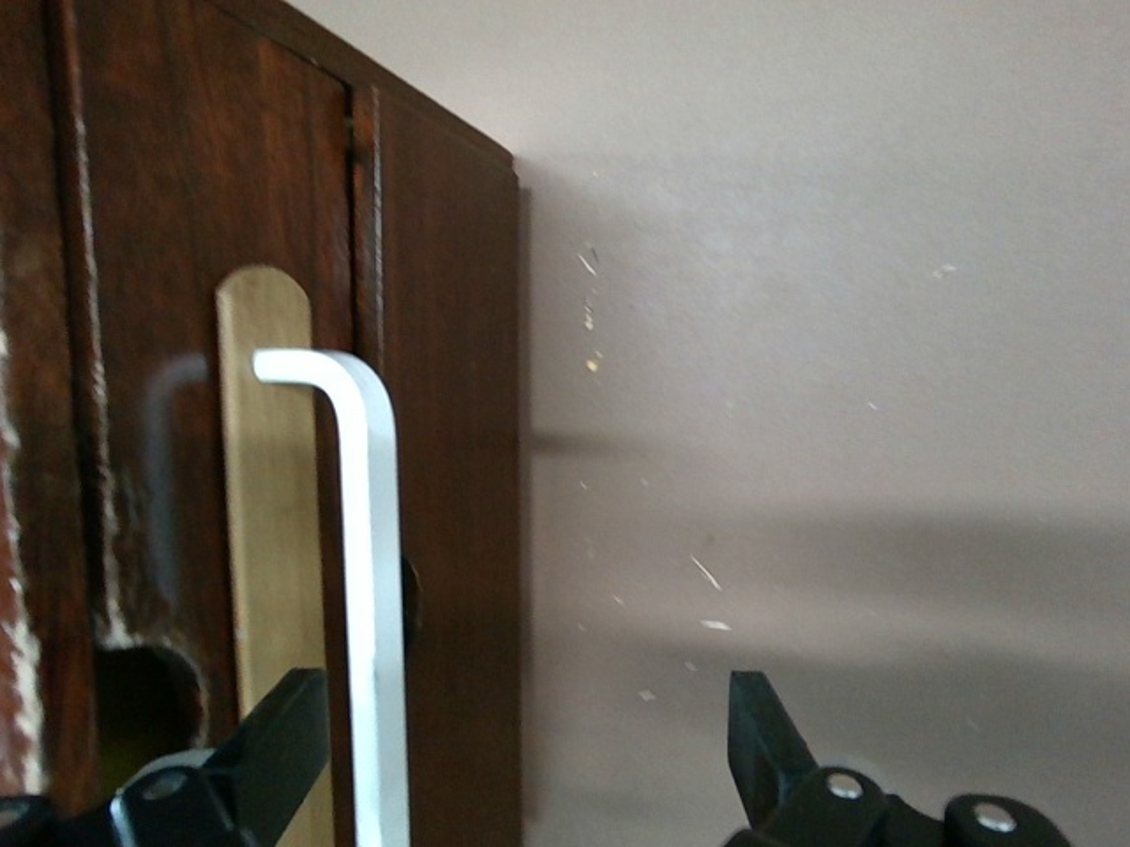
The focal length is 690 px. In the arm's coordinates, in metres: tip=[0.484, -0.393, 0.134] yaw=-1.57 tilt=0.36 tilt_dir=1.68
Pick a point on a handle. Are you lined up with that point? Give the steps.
Handle: at (343, 378)
Where the gripper would land: (661, 534)
Error right in the image ≈ -0.039 m
Error up in the image ≈ 0.075 m
Image right, in the arm's axes = (cos(yaw), sin(yaw)) = (cos(-1.57), sin(-1.57)) = (0.001, -1.000)
Image up, in the arm's axes = (-sin(yaw), cos(yaw)) = (1.000, 0.001)
Move = error right · image right + error up · image up = -0.039 · (0.001, -1.000) + 0.075 · (1.000, 0.001) = (0.075, 0.039) m
Goal = tip + move = (0.484, -0.393) + (0.075, 0.039) = (0.559, -0.354) m
Distance to move = √(0.075² + 0.039²) = 0.085 m
Lined up (within 0.02 m)? 0.085 ≥ 0.02, so no
